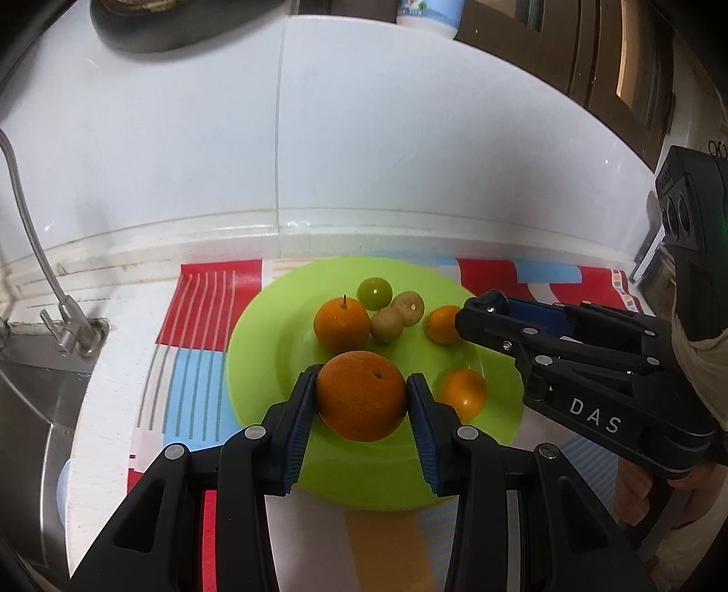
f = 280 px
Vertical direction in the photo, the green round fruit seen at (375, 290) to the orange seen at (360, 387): down.
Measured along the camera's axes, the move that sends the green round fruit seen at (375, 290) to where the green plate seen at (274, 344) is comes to 7.5 centimetres to the left, 4.1 centimetres down and 3.6 centimetres back.
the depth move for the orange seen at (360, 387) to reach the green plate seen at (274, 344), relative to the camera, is farther
